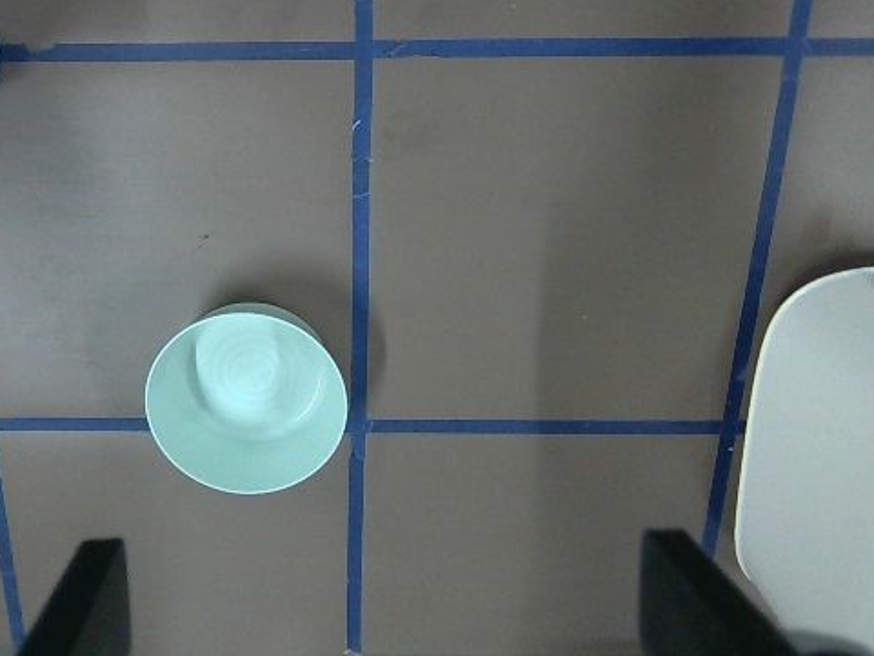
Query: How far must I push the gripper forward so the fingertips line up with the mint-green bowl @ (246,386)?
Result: 37.0 cm
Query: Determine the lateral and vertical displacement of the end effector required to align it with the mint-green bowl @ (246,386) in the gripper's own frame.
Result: Left by 5.9 cm / down by 6.6 cm
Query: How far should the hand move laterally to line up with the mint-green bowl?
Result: Left by 5.9 cm
